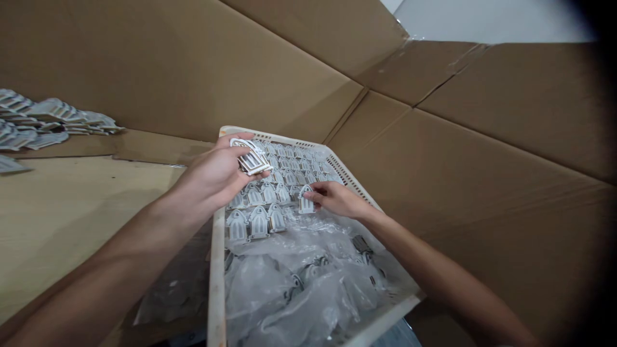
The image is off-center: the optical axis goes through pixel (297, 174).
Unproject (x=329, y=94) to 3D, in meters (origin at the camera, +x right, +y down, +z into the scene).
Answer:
(0.118, -0.389, 0.558)

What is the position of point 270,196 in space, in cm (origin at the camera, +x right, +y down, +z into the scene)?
(-6.2, 6.8, 36.3)

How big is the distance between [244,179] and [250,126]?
0.461 m

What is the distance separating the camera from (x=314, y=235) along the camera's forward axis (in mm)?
322

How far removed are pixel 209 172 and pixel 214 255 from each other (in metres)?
0.152

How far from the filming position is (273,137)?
1.762 ft

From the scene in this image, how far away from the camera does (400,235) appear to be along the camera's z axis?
23.3cm

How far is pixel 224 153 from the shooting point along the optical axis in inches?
6.54

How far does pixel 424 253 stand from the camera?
0.227 m

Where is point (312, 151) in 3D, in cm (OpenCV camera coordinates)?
(6.2, -12.8, 62.2)

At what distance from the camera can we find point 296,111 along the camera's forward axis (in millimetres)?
592

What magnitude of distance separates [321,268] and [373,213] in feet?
0.552

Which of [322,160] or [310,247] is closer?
[310,247]

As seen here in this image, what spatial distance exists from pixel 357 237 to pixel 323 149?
0.436 meters

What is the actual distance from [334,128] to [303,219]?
0.531 meters

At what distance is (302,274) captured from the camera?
0.851 feet

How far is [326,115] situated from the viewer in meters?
0.621

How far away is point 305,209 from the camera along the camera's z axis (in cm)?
31.6

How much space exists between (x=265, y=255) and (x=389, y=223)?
207 millimetres
